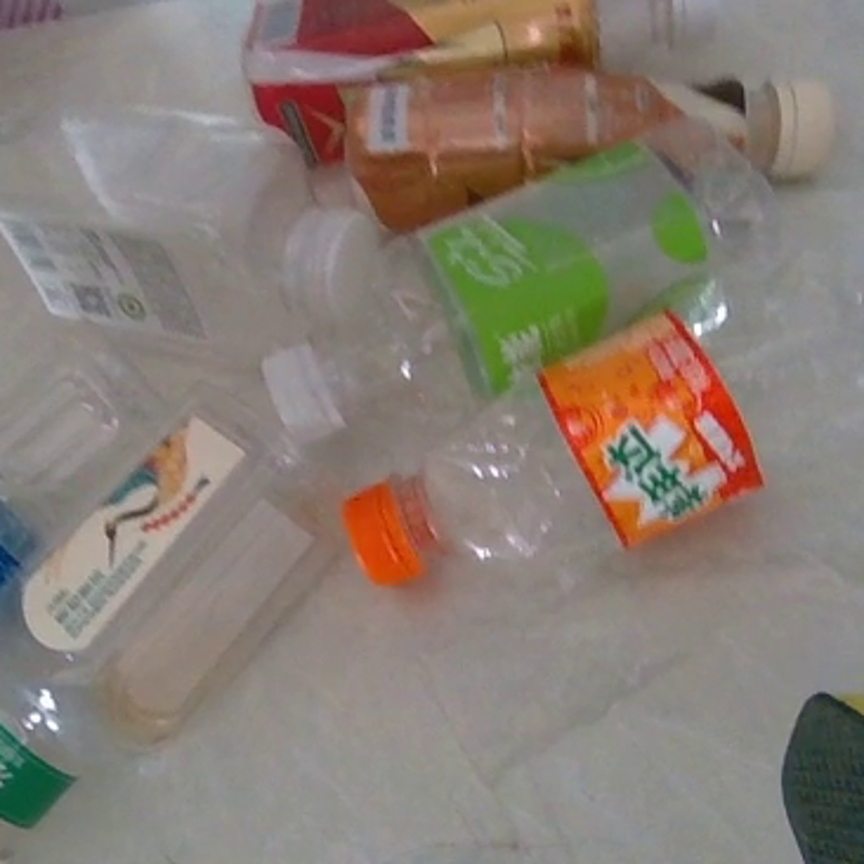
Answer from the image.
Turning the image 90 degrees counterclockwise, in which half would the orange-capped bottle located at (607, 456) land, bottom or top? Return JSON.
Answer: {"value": "top"}
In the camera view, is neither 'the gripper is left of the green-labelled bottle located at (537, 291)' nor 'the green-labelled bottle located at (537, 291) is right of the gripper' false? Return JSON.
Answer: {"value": "yes"}
